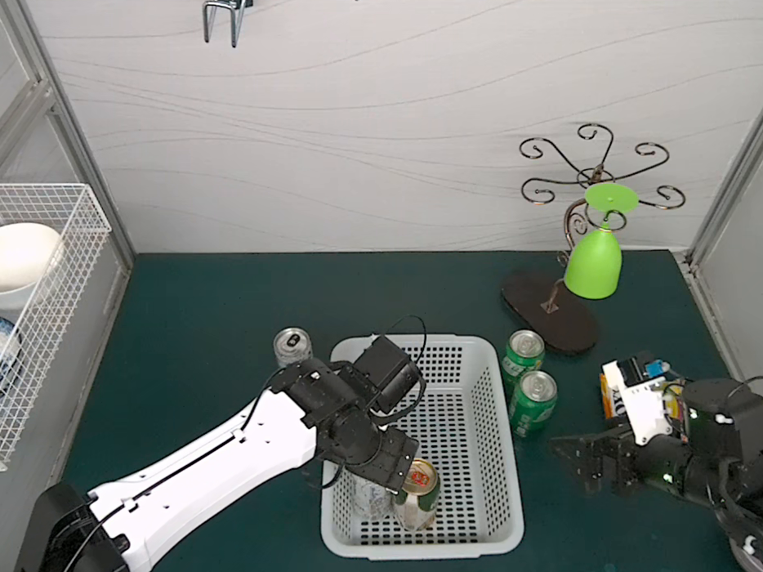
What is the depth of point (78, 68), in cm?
94.8
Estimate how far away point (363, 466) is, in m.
0.70
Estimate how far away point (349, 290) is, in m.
1.17
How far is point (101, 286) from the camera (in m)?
1.21
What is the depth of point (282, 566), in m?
0.85
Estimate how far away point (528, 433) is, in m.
0.97
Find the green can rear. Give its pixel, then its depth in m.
(525, 350), 0.960 m
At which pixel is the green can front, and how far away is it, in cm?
(536, 392), 91.0 cm
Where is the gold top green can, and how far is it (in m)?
(421, 486), 0.801 m
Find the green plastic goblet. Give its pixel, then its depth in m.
(593, 271), 0.940 m
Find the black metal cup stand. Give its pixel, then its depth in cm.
(563, 315), 113.9 cm
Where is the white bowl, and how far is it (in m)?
(10, 272), 0.704 m
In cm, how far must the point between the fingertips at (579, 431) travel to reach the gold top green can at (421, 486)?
22.1
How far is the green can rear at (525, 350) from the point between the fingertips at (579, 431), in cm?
24.6
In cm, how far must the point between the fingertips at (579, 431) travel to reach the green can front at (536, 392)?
18.3
